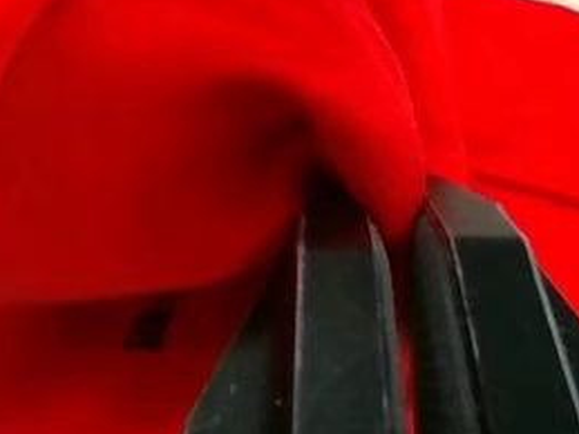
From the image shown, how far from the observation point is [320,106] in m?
0.081

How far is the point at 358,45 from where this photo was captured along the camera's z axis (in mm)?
85

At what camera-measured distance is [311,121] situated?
0.083 meters

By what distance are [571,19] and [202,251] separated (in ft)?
0.701

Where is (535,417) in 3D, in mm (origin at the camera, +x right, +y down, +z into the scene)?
(17, 14, 63)

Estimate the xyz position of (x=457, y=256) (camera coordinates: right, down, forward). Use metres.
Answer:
(0.014, 0.003, 0.074)

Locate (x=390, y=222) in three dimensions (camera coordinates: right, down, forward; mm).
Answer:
(9, 0, 82)

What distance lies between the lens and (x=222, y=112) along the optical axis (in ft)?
0.283

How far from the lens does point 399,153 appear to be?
81 mm

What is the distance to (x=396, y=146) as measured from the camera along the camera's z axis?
0.266ft

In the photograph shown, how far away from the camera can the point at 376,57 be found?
0.085 m

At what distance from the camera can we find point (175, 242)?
0.297 ft

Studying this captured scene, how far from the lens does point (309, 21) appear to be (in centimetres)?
8.6
